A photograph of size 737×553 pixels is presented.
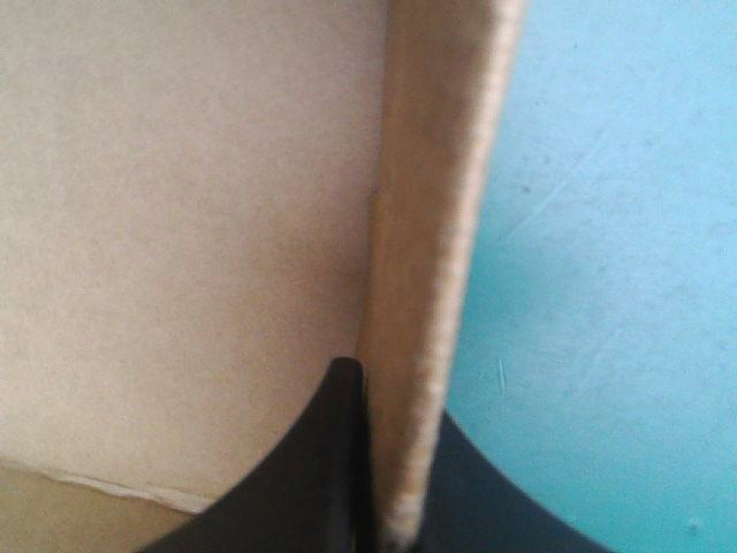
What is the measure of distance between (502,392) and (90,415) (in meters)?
0.12

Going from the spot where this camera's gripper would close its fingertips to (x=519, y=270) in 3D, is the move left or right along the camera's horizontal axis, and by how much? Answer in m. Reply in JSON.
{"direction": "right", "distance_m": 0.043}

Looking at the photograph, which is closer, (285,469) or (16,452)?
(285,469)

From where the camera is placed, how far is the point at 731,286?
16.1cm

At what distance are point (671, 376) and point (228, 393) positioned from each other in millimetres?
130

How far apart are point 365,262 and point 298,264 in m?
0.02

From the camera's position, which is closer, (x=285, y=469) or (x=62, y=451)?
(x=285, y=469)

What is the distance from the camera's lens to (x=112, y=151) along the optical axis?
6.22 inches

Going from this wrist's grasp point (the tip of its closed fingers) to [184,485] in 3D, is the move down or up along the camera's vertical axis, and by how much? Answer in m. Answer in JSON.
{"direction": "down", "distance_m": 0.040}

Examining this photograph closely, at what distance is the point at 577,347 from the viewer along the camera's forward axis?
0.17m

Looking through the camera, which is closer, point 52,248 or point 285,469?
point 285,469

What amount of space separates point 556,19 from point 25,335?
175 millimetres

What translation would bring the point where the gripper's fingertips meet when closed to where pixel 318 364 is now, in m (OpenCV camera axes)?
(-0.016, 0.001, 0.044)

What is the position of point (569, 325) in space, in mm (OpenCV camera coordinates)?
(59, 22, 167)

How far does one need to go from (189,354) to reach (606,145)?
0.434ft

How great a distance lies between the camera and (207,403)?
0.17 meters

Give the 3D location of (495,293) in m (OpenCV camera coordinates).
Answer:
(0.038, 0.013, 0.168)

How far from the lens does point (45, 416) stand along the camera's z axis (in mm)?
176

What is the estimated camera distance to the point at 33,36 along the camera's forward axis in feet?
0.50

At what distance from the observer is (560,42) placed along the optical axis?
15.3cm

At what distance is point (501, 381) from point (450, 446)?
93 millimetres

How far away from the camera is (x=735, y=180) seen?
15.5 cm

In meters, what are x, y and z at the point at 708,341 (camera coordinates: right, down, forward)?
(0.098, 0.026, 0.165)

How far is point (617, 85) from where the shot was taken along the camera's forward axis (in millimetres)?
153

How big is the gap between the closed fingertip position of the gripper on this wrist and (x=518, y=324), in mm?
65
